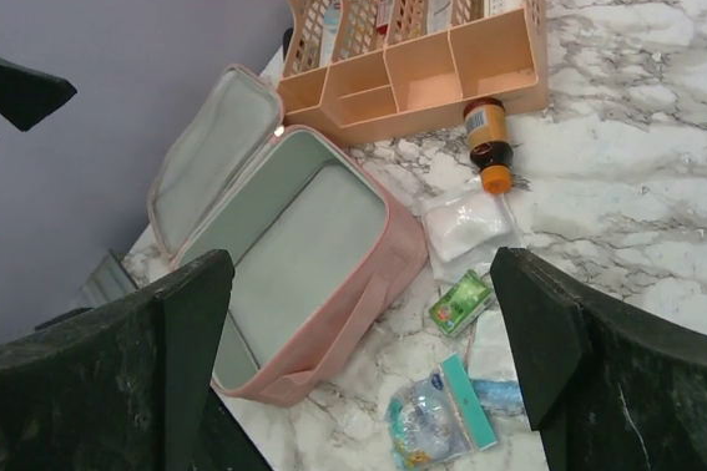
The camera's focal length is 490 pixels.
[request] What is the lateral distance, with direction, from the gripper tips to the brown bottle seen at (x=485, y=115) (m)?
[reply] right by 0.114 m
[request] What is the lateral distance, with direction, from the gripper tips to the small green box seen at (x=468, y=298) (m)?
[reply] right by 0.083 m
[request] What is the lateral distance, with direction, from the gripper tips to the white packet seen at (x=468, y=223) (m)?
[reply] right by 0.089 m
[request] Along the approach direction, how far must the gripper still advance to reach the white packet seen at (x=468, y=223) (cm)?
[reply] 20.0 cm
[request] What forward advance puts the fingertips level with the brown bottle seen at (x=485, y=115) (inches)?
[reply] 11.9 in
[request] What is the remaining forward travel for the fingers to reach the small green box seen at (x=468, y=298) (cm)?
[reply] 13.0 cm
